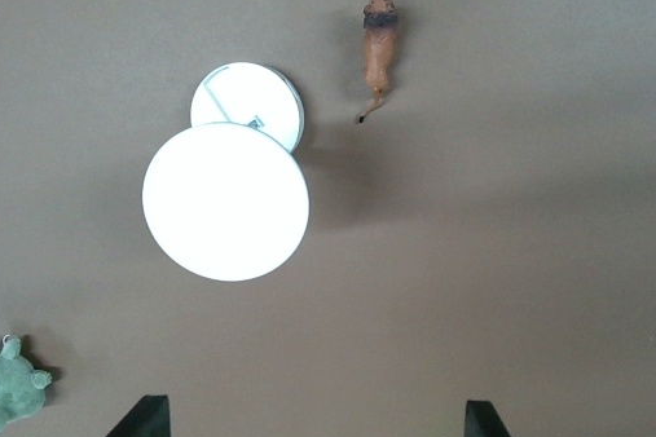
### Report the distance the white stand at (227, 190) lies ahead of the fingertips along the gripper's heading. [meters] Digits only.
0.197

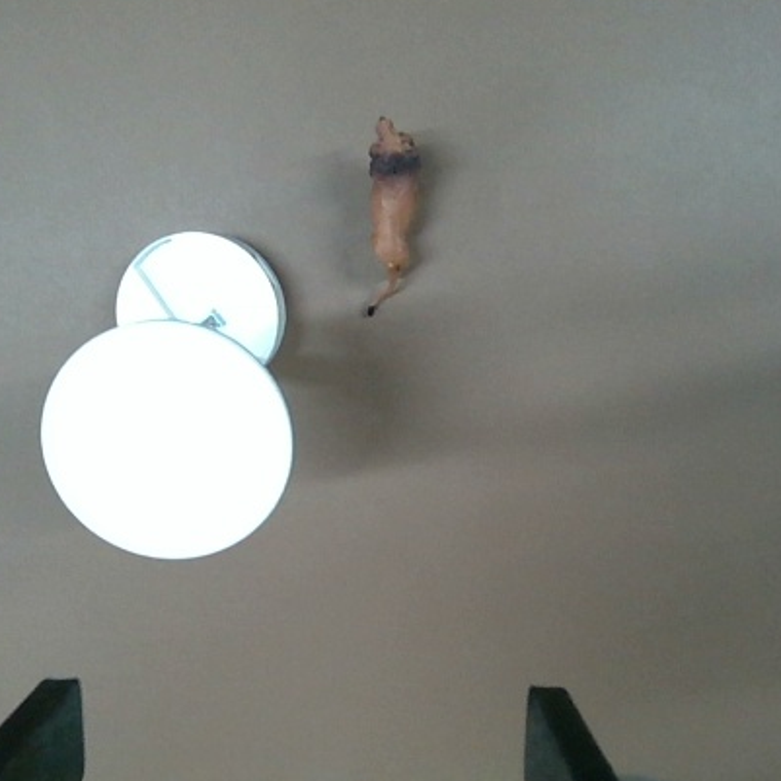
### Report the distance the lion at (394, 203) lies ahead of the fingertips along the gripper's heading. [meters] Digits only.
0.343

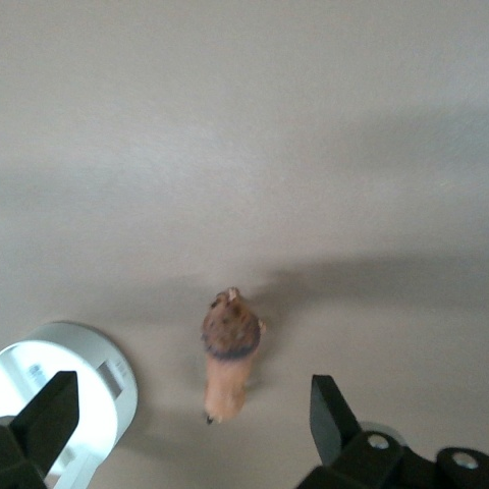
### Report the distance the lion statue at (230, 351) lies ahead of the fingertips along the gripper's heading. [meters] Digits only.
0.055

